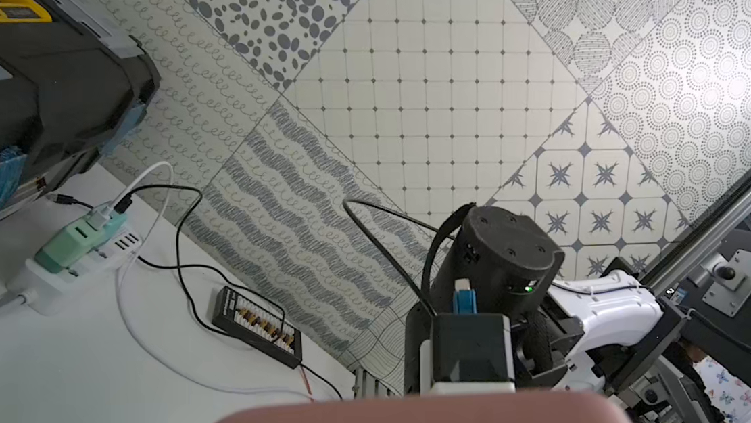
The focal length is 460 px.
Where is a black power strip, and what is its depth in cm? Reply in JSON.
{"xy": [242, 317], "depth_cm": 61.5}
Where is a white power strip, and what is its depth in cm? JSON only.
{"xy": [48, 289], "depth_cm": 41.5}
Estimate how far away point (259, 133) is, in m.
0.691
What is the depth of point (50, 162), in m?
0.416
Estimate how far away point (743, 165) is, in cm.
77.7
